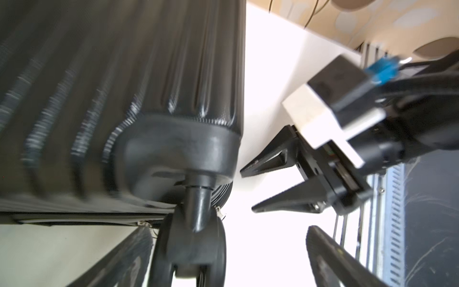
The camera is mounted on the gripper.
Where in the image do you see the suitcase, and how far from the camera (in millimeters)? (99, 74), 102 millimeters
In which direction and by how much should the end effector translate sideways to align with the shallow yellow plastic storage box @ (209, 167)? Shallow yellow plastic storage box not found
